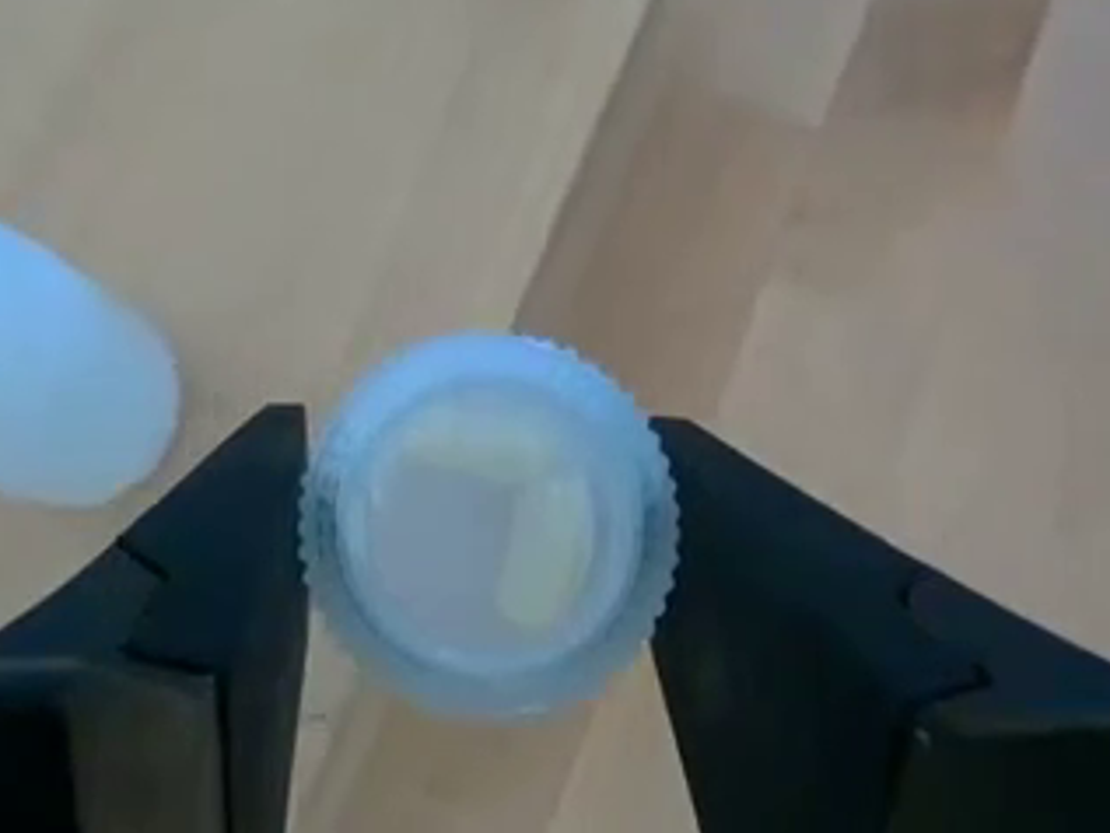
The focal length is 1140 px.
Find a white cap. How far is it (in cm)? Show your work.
Position in the image: (488, 488)
Opposite edges: (488, 334), (488, 715)
Span in the image = 715 − 334 = 381 px
Actual span ≈ 3.1 cm
Distance = focal length × actual span / span in the image = 1140 × 3.1 / 381 = 9.3 cm
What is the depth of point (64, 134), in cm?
20.0
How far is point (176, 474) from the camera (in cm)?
18.0
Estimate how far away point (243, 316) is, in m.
0.185
